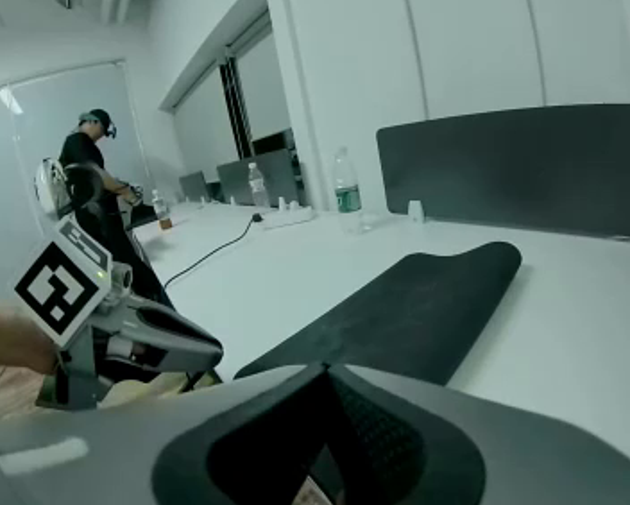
**Question:** Pixel (503, 119) or pixel (287, 22): which one is farther away from the camera?
**Answer:** It's pixel (287, 22).

**Question:** Pixel (503, 359) or pixel (568, 129): which one is farther away from the camera?
**Answer:** It's pixel (568, 129).

**Question:** Pixel (187, 364) or pixel (332, 122): which one is farther away from the camera?
**Answer:** It's pixel (332, 122).

